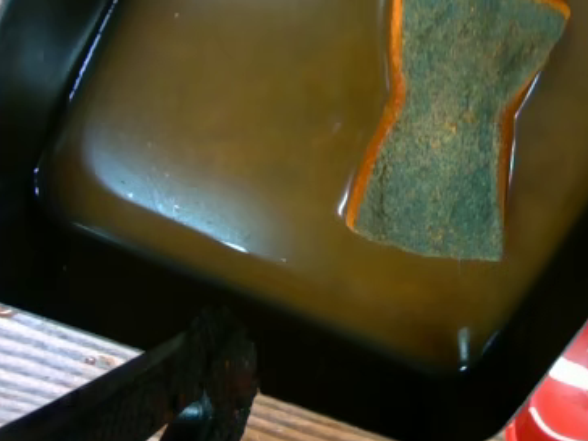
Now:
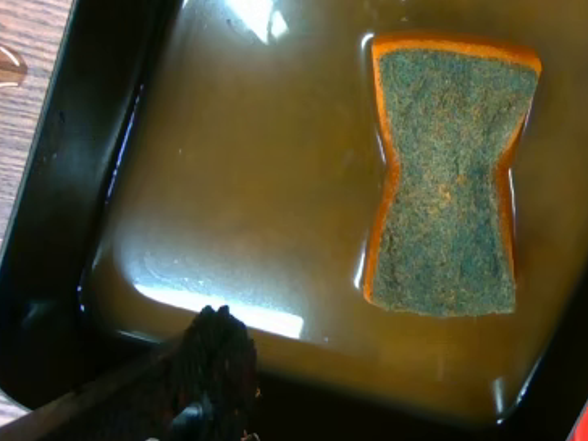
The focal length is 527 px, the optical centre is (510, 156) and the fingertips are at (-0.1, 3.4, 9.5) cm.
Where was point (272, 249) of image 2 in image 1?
[252, 162]
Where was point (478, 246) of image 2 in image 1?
[474, 188]
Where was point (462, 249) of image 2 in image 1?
[458, 189]
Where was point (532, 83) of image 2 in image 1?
[559, 26]
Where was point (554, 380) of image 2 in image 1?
[525, 335]
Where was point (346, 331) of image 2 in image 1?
[320, 257]
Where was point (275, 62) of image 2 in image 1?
out of view
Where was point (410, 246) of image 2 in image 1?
[403, 178]
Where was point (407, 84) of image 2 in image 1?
[431, 5]
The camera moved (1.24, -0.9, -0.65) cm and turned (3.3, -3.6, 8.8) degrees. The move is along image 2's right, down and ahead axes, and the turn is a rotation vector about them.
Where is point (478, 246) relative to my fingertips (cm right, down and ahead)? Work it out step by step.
In image 1: (474, 188)
Lens distortion: small
Corrected for the turn = (474, 188) rotated by (-3.3, 3.6, -8.8) degrees = (515, 221)
Disparity in x = 515 - 478 = 37 px
Pixels from centre = 515 - 510 = 5 px
Depth = (focal length * move right - pixels from centre * move ahead) / disparity = (527 * 1.24 - 5 * (-0.65)) / 37 = (653.48 - (-3.25)) / 37 = 656.73 / 37 = 17.7 cm
Right of the camera = (x - centre x) * depth / focal length = (478 - 510) * 17.7 / 527 = -1.1 cm
Down from the camera = (y - centre y) * depth / focal length = (246 - 156) * 17.7 / 527 = 3.0 cm
Offset = (right, down, depth) - fingertips = (-1.1, 3.0, 17.7) - (-0.1, 3.4, 9.5) = (-1.0, -0.4, 8.2) cm
If I closed now, would that point be between the fingertips? no
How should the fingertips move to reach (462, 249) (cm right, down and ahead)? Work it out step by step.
In image 1: (458, 189)
Lens distortion: small
Corrected for the turn = (458, 189) rotated by (-3.3, 3.6, -8.8) degrees = (499, 224)
Disparity in x = 499 - 462 = 37 px
Pixels from centre = 499 - 510 = -11 px
Depth = (focal length * move right - pixels from centre * move ahead) / disparity = (527 * 1.24 - (-11) * (-0.65)) / 37 = (653.48 - 7.15) / 37 = 646.33 / 37 = 17.5 cm
Right of the camera = (x - centre x) * depth / focal length = (462 - 510) * 17.5 / 527 = -1.6 cm
Down from the camera = (y - centre y) * depth / focal length = (249 - 156) * 17.5 / 527 = 3.1 cm
Offset = (right, down, depth) - fingertips = (-1.6, 3.1, 17.5) - (-0.1, 3.4, 9.5) = (-1.5, -0.3, 8.0) cm
If I closed now, would that point be between the fingertips? no
